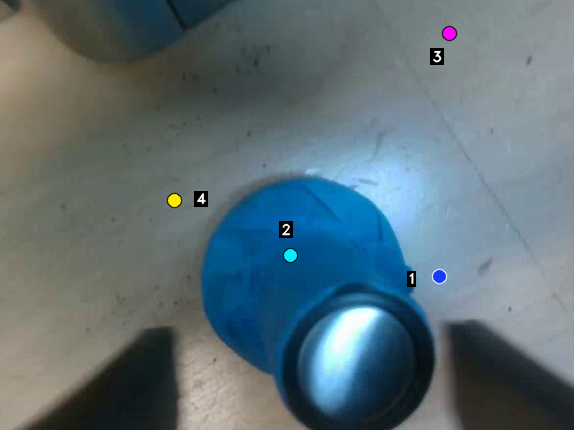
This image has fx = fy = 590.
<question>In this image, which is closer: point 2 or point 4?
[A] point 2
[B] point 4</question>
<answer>A</answer>
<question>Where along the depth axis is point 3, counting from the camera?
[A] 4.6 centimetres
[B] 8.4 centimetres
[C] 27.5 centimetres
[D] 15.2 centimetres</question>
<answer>D</answer>
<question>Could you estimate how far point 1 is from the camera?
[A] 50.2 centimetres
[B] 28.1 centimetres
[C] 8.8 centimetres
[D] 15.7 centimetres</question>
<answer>D</answer>
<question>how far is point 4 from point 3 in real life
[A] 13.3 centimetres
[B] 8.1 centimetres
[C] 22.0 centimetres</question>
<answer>B</answer>
